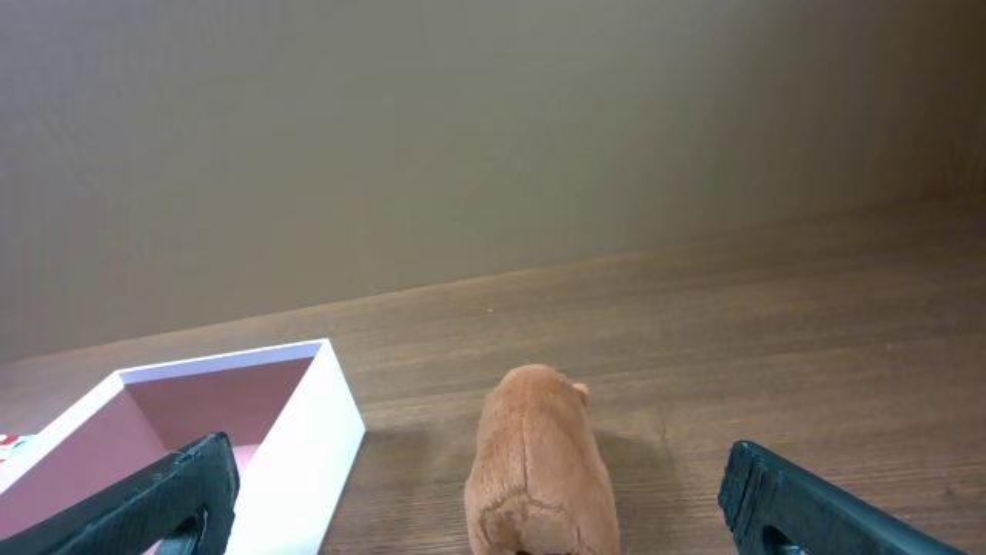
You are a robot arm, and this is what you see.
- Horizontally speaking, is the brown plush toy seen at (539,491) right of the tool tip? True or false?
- true
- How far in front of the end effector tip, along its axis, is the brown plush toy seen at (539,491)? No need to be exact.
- 11 cm or so.
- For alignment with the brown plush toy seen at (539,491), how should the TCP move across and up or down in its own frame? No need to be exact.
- Move the gripper 2 cm to the right and 13 cm down.
